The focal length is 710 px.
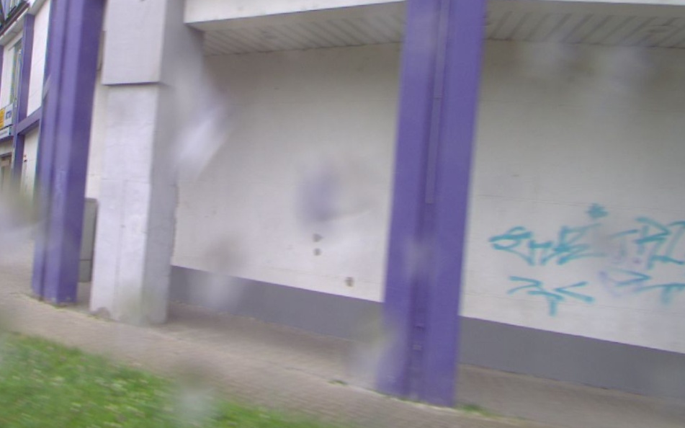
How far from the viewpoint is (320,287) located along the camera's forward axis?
9.48m

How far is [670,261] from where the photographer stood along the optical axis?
8792mm

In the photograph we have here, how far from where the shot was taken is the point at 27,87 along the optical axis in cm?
2762

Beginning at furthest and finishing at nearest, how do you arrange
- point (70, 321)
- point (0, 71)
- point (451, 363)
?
point (0, 71) > point (70, 321) > point (451, 363)

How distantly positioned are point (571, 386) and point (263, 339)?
3.52m

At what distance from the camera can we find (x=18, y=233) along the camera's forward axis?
22.6 meters

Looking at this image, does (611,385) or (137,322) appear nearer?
(137,322)

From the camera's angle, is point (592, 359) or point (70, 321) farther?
point (592, 359)

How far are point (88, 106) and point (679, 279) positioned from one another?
7.36 metres

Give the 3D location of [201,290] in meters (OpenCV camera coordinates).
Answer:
(-2.09, 1.09, 10.29)

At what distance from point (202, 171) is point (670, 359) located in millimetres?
6389

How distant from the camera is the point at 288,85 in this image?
986 centimetres

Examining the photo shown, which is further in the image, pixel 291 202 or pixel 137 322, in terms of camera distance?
pixel 291 202

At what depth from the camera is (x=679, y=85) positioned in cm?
888

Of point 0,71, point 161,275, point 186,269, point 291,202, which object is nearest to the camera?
point 161,275

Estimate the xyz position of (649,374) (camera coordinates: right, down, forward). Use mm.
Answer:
(3441, 1767, 8742)

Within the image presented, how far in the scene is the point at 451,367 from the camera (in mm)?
6615

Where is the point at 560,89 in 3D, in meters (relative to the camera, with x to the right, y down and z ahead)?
(2.51, -1.41, 8.88)

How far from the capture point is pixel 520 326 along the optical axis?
346 inches

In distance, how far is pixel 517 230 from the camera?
348 inches

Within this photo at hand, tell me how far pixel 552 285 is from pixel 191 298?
4.91m

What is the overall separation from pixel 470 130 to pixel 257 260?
4236mm

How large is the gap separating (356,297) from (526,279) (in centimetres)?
205
